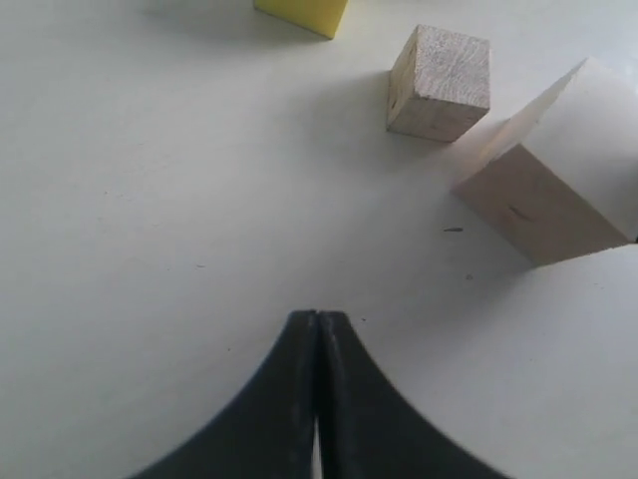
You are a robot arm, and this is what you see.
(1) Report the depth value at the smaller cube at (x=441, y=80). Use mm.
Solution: The smaller cube at (x=441, y=80) sits about 293 millimeters away.
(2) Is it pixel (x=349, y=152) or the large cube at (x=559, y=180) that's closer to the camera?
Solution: Should be the large cube at (x=559, y=180).
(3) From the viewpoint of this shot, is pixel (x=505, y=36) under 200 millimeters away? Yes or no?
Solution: No.
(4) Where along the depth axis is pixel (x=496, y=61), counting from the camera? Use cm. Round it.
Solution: It's about 37 centimeters away.
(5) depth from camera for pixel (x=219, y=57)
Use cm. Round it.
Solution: Roughly 33 centimeters.
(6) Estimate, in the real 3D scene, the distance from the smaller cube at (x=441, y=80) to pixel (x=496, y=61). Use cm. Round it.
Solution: That's roughly 11 centimeters.
